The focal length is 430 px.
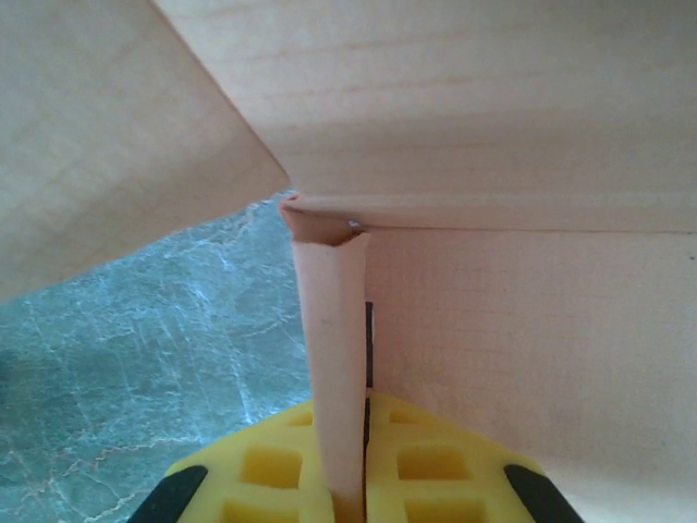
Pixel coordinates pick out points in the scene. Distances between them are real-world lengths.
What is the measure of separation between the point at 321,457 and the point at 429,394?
3.9 centimetres

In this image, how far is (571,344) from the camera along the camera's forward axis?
0.084 m

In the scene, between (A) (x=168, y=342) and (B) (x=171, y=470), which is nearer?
(B) (x=171, y=470)

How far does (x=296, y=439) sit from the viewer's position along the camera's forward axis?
0.233ft

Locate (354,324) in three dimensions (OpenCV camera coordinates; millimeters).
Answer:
(0, 10, 63)

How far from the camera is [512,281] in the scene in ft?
0.280

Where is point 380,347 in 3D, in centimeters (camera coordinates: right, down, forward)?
(0.6, 2.0, 9.5)

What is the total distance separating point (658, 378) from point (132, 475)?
0.454 ft

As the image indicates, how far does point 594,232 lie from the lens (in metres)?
0.080

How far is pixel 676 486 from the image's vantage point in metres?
0.083

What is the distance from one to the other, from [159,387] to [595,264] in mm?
112

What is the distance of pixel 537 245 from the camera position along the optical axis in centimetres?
8.3

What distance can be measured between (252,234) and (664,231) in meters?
0.084

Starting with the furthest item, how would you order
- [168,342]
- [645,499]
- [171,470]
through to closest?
[168,342]
[645,499]
[171,470]

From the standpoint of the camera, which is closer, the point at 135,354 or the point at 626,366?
the point at 626,366

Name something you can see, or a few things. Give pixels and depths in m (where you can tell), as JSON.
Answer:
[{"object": "paper box", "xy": [490, 109]}, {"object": "table", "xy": [131, 349], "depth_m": 0.118}]

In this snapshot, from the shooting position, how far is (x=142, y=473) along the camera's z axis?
0.124 m

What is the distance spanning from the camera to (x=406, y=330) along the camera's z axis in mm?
93
